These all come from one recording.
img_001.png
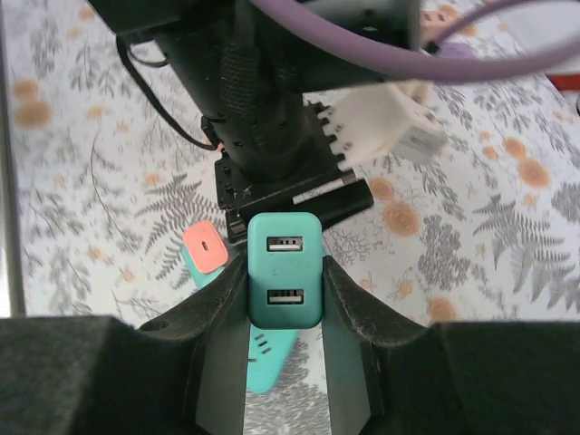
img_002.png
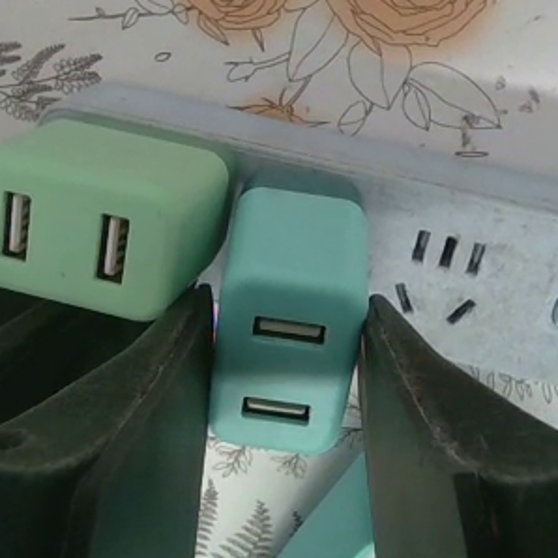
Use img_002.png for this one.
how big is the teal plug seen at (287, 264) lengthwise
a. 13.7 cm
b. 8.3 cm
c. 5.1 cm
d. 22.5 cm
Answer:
c.
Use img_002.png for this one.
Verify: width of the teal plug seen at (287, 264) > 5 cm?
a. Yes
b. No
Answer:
b.
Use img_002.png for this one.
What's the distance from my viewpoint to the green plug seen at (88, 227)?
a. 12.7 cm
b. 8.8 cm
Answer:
a.
